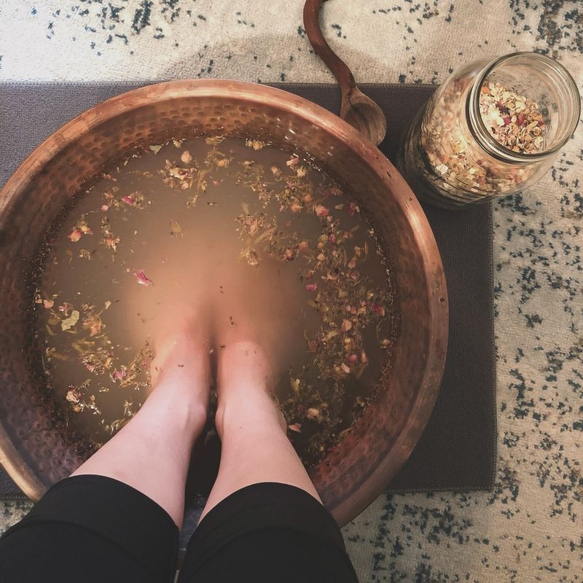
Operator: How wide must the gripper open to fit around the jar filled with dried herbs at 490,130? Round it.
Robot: 4 inches
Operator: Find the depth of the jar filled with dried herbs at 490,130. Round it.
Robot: 20 inches
